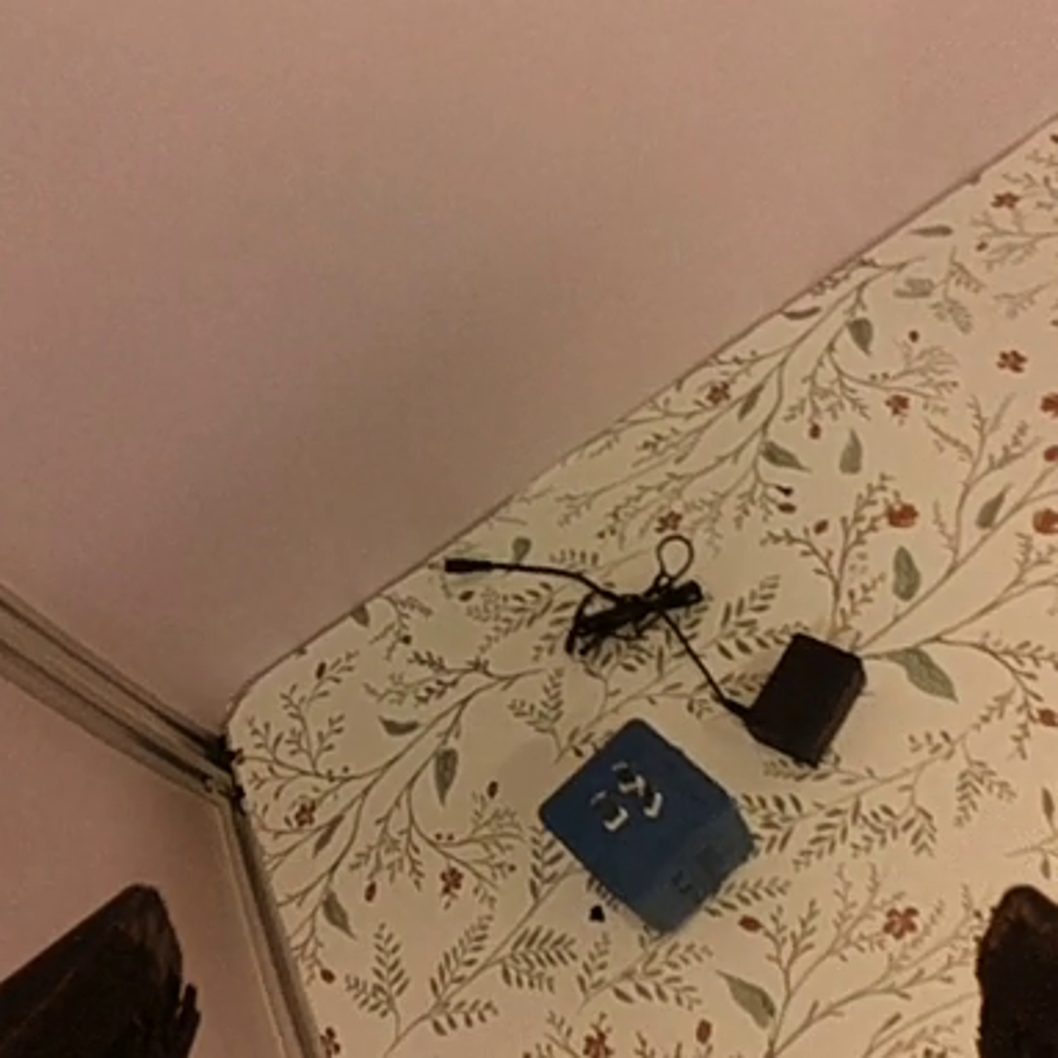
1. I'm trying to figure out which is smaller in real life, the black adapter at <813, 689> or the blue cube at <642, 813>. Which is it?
The black adapter.
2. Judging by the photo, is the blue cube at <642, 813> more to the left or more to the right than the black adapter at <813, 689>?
Left.
